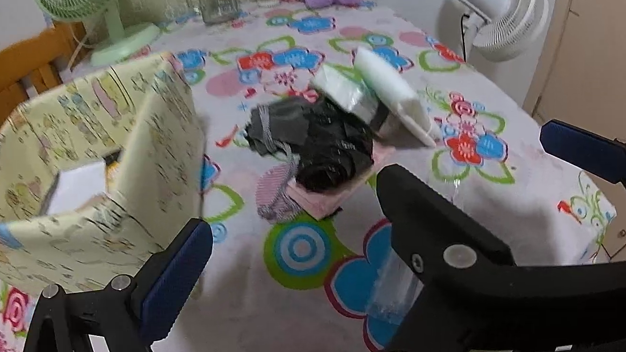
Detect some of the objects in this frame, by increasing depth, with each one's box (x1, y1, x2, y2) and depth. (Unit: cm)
1. black plastic bag: [295, 98, 373, 193]; 19.2 cm
2. pink packet: [286, 142, 395, 220]; 20.0 cm

